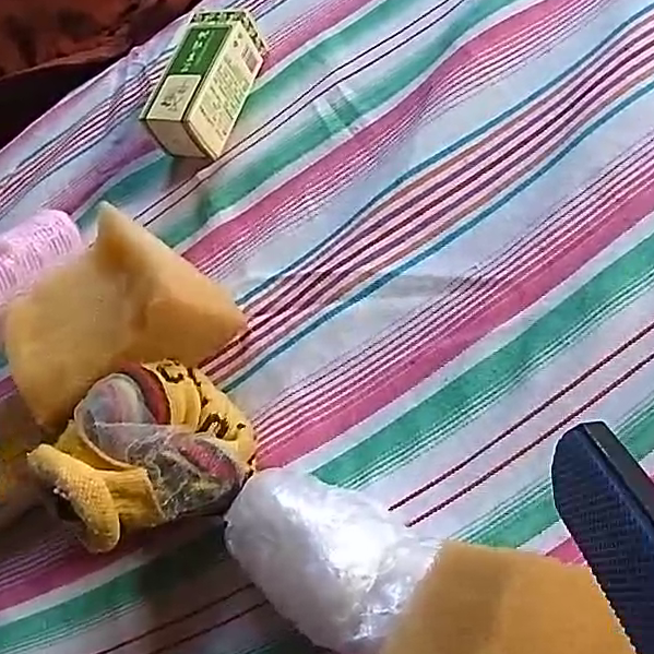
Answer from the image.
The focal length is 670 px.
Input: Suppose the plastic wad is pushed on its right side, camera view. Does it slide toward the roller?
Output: Yes
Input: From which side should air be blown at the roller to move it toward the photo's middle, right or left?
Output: Left
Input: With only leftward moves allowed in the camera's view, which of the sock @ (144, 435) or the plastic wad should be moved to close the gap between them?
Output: The plastic wad
